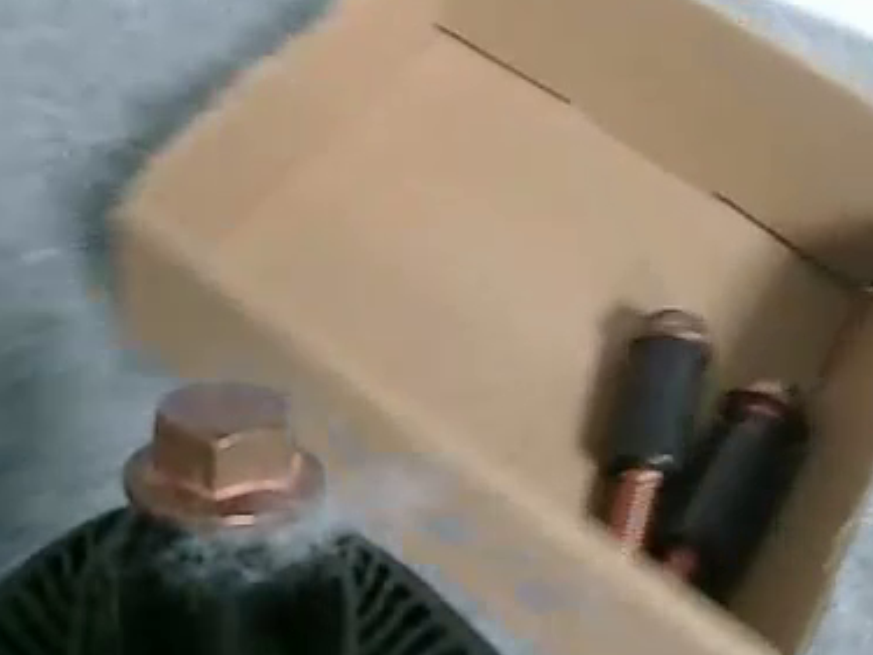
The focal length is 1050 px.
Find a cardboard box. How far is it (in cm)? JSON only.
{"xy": [487, 248], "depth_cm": 28.3}
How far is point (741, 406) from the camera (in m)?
0.252
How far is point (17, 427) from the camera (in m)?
0.238
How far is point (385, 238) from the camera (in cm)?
28.0
